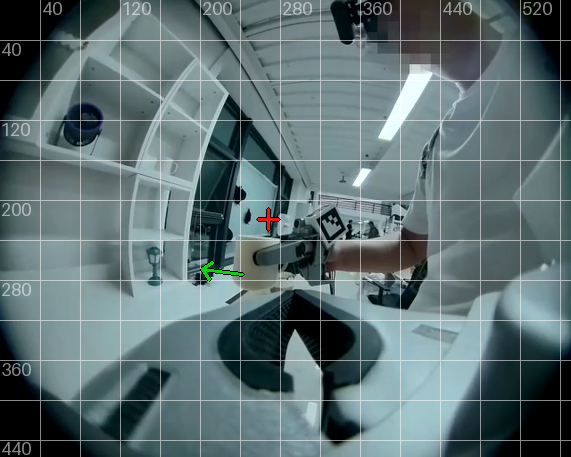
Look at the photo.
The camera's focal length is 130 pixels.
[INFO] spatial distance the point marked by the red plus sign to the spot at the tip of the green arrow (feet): 6.7
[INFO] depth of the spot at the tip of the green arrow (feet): 4.9
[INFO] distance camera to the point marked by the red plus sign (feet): 10.9
